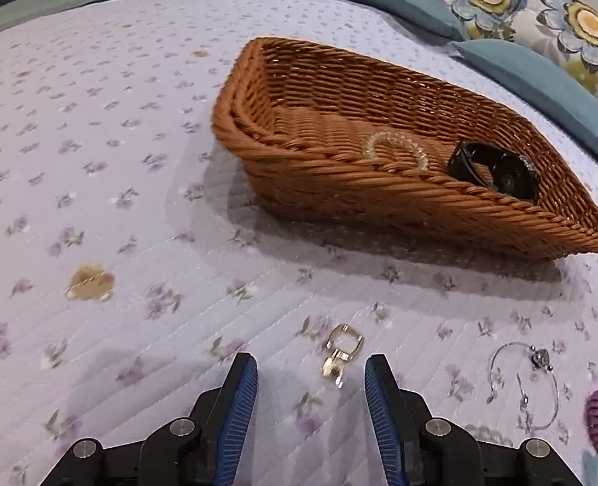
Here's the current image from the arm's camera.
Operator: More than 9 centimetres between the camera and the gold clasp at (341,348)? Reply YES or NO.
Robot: YES
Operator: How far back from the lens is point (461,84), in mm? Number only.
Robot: 538
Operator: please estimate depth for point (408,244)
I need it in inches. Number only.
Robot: 7.9
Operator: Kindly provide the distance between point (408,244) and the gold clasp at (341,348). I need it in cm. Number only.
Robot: 9.0
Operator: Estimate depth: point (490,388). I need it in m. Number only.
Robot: 0.141
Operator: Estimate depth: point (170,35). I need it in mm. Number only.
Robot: 395
